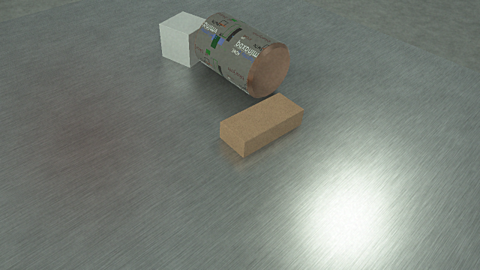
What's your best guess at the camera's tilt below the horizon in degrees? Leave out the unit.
43

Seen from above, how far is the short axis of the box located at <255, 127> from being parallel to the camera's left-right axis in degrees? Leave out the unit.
47

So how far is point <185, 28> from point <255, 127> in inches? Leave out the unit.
7.5

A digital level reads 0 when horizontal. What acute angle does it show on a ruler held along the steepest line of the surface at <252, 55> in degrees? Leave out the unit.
42

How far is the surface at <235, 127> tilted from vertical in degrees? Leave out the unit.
90

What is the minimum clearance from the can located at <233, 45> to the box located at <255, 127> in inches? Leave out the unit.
0.8

